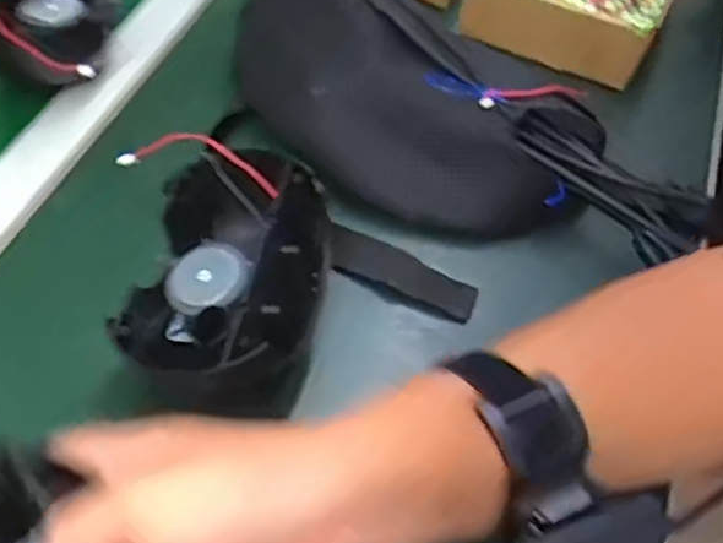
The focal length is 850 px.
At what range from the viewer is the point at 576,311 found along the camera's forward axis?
1.156ft

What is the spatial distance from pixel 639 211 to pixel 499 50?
0.192 meters

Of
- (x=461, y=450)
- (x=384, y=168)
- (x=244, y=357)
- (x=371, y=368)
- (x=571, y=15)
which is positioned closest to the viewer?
(x=461, y=450)

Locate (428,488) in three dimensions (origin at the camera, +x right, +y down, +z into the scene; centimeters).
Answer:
(2.4, 7.8, 30.7)

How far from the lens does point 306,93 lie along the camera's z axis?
54.3cm

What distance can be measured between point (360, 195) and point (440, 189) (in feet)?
0.164

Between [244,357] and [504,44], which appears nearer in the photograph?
[244,357]

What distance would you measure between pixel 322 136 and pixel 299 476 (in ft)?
0.908

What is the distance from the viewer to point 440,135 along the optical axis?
51.6cm

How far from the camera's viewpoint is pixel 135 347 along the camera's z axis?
40.6 cm

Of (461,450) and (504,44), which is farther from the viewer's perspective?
(504,44)

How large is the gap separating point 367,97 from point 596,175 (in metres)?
0.147

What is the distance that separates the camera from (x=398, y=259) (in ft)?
1.651

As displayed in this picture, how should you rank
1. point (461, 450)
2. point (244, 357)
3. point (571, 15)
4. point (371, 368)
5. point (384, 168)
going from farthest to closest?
point (571, 15)
point (384, 168)
point (371, 368)
point (244, 357)
point (461, 450)

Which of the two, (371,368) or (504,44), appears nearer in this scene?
(371,368)

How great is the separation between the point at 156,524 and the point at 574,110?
1.175 ft

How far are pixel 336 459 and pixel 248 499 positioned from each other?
0.034 m

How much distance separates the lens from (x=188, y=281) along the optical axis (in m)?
0.441

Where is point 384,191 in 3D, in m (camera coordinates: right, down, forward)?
(0.014, -0.050, 0.529)

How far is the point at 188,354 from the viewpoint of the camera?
443 millimetres

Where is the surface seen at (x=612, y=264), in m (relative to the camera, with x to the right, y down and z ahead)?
(0.150, -0.005, 0.511)

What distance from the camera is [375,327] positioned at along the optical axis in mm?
489

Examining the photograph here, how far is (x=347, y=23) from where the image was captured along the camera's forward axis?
54.0 centimetres
